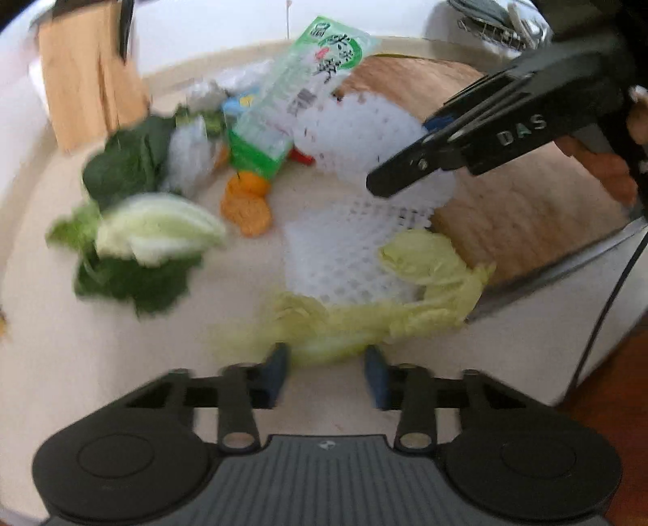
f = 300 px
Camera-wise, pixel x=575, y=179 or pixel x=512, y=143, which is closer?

pixel x=512, y=143

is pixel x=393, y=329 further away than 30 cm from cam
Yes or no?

no

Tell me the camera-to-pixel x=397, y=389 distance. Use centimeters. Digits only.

9.3

